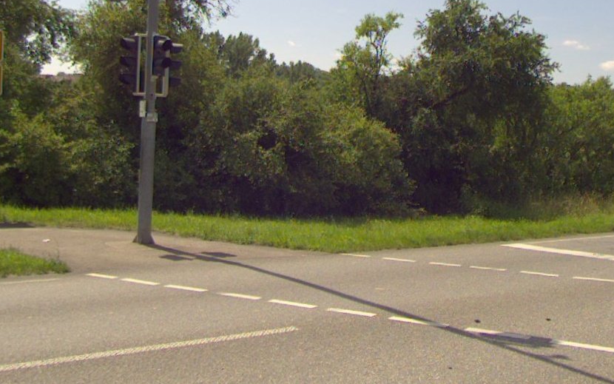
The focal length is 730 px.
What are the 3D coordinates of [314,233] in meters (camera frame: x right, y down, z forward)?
(0.14, 0.67, 12.37)

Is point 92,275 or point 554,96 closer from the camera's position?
point 92,275

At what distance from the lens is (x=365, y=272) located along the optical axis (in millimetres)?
8994

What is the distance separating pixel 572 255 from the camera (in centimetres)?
1077

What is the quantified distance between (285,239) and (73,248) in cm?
330

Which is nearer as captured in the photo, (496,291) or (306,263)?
(496,291)

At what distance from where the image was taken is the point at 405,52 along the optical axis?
90.5ft

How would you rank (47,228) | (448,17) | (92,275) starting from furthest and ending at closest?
(448,17) > (47,228) > (92,275)

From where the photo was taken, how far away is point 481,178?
26080mm

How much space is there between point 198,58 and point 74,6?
392 cm

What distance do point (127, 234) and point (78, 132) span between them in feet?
23.9

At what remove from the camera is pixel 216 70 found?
70.4 ft

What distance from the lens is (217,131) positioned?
20394 mm

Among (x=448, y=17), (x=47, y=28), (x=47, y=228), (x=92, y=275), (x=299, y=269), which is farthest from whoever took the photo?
(x=448, y=17)

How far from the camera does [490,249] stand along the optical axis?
11351 millimetres

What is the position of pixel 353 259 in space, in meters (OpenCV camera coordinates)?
(0.64, 0.88, 10.12)

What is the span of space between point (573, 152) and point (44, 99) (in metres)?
21.0

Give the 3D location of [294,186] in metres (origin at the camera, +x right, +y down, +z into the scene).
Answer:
(-0.34, -0.17, 19.89)

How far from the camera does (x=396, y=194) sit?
2555cm

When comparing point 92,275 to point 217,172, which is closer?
point 92,275

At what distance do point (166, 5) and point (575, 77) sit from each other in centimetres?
1992

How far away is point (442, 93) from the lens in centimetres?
2690

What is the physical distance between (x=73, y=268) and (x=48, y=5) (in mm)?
12685
